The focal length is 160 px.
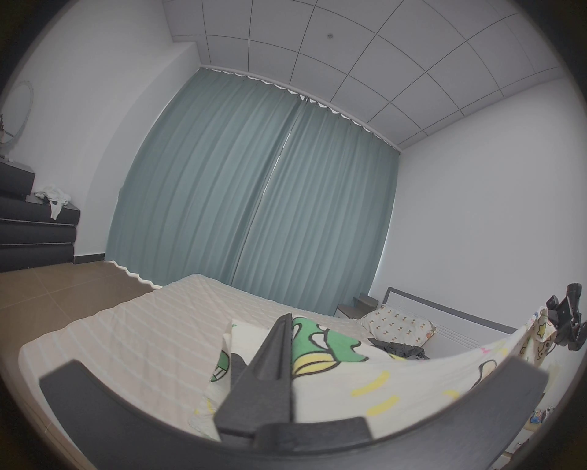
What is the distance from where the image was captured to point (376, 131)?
6.374 feet

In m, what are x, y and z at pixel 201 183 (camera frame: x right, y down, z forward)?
(-0.953, -0.539, 1.474)

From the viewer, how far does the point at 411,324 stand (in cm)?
101.6

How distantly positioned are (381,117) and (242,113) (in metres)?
1.816

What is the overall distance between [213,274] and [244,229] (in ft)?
1.843

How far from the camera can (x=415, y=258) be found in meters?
1.407

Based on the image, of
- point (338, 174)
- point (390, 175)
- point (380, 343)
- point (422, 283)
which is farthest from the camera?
point (390, 175)

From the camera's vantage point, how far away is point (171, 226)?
1.402 m

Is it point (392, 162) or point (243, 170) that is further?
point (392, 162)

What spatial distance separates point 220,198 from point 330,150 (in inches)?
55.48

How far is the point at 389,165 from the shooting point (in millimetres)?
2029

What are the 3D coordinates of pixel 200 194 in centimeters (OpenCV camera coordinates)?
(-95.5, -41.6, 147.1)

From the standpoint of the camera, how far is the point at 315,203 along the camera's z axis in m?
1.739

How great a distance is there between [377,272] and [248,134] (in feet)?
7.631

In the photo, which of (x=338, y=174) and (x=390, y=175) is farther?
(x=390, y=175)

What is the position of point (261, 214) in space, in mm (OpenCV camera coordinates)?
(-324, -209, 1600)

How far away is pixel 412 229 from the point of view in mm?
1571

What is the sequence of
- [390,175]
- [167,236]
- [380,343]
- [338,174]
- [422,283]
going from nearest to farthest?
[380,343]
[422,283]
[167,236]
[338,174]
[390,175]

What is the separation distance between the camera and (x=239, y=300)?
3.727 ft

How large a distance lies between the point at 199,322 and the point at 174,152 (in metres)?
1.770

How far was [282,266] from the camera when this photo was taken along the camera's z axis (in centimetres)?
164.1

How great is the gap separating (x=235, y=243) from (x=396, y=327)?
1.688 m
